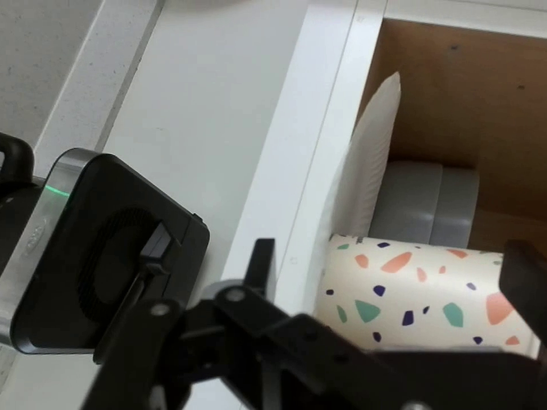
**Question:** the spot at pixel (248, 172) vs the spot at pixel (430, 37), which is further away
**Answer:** the spot at pixel (248, 172)

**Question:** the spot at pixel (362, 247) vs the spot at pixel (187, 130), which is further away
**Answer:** the spot at pixel (187, 130)

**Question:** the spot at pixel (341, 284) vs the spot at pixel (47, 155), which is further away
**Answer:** the spot at pixel (47, 155)

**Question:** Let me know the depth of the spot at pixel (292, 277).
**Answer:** 22.7 centimetres

